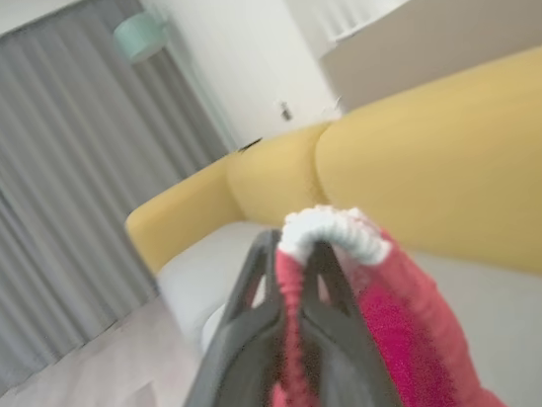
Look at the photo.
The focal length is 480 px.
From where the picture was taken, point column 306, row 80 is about 199 cm away.
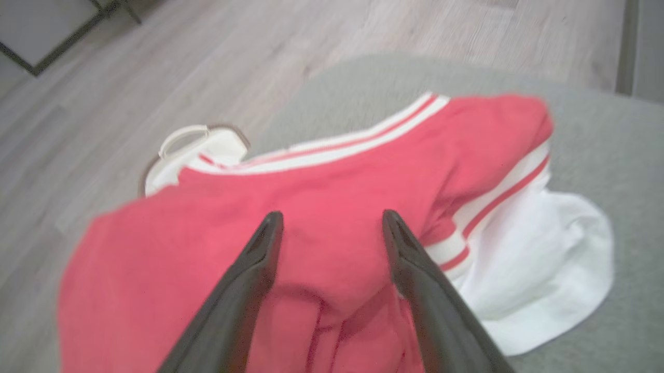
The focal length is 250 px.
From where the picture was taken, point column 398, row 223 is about 9 cm away.
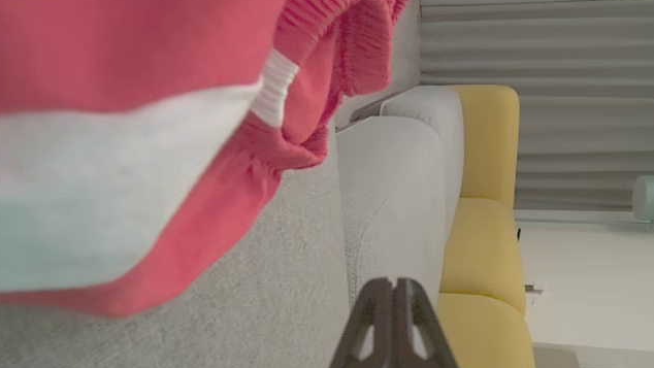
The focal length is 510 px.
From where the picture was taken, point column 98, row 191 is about 8 cm away.
